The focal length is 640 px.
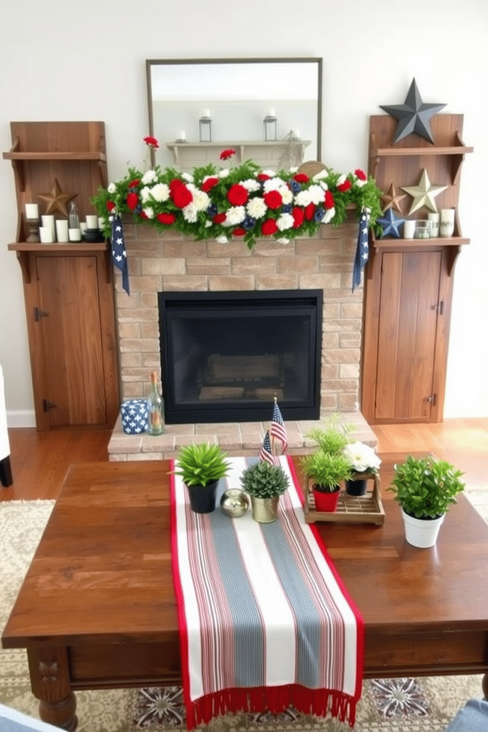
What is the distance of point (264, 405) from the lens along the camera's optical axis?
375 cm

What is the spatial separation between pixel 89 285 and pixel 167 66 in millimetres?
1289

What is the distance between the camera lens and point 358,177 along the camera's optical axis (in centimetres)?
328

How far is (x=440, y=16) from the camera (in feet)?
11.5

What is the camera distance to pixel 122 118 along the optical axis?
357cm

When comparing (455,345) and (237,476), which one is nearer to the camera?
(237,476)

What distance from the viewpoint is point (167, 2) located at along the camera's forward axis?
3.42 metres

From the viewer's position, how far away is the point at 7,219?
12.1 feet

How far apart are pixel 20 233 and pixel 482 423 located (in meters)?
3.03

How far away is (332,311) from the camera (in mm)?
3650

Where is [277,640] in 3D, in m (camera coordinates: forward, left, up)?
(1.54, -0.08, -0.66)

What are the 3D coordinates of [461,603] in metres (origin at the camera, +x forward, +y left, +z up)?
(1.63, -0.55, -0.60)

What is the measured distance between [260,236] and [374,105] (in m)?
1.02

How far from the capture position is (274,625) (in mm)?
1545

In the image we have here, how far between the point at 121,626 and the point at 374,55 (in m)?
3.23

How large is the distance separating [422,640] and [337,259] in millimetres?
2323

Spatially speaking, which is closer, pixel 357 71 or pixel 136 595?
pixel 136 595

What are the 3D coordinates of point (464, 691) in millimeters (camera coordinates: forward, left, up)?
(1963, -676, -998)

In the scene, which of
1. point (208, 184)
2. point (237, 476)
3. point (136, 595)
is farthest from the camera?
point (208, 184)

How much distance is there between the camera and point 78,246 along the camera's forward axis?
11.6 feet

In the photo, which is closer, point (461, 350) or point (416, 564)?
point (416, 564)

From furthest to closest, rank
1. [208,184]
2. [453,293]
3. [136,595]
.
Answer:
[453,293] > [208,184] > [136,595]

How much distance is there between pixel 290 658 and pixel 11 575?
142 cm
